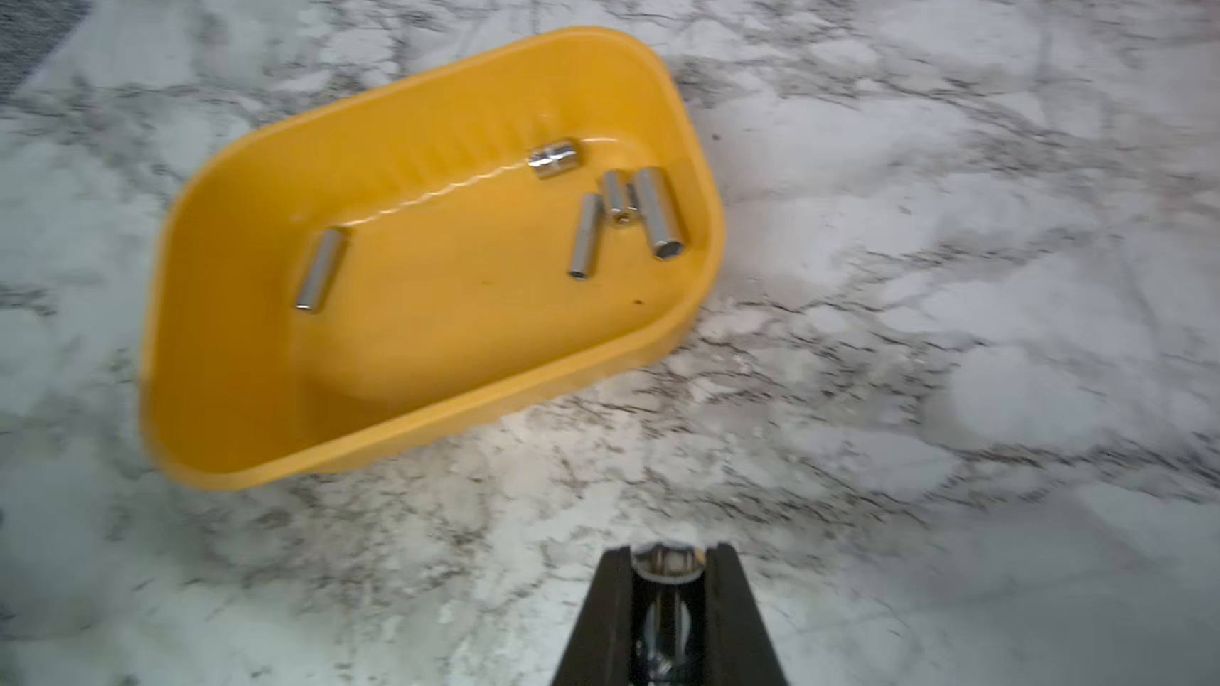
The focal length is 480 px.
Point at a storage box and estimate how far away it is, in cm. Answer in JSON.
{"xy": [236, 411], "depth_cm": 21.7}
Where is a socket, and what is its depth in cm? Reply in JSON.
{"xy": [662, 613], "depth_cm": 7.5}
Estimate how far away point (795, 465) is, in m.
0.217
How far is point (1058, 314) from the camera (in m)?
0.230
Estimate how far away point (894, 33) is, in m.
0.303
